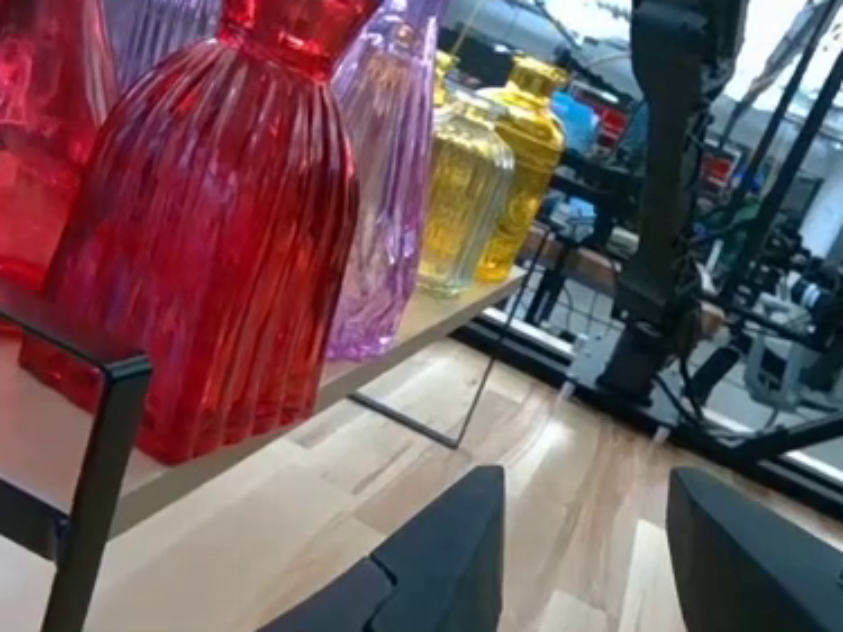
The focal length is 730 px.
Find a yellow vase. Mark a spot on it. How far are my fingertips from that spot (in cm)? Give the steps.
Where the fingertips would meet: at (598, 500), depth ≈ 11.0 cm
Yellow vase: at (529, 127), depth ≈ 39.7 cm
Forward = object depth - fingertip depth = 39.7 - 11.0 = 28.7 cm
Right of the fingertips ≈ -1.1 cm
Down from the fingertips ≈ -15.3 cm
Total distance = √(forward² + right² + down²) = √(28.7² + (-1.1)² + (-15.3)²) = 32.5 cm
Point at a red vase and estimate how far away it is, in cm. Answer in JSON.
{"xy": [198, 262], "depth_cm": 15.7}
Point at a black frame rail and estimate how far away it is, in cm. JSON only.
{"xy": [68, 536], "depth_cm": 13.7}
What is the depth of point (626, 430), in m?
0.739
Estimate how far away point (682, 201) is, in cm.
63.3
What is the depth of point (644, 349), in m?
0.757
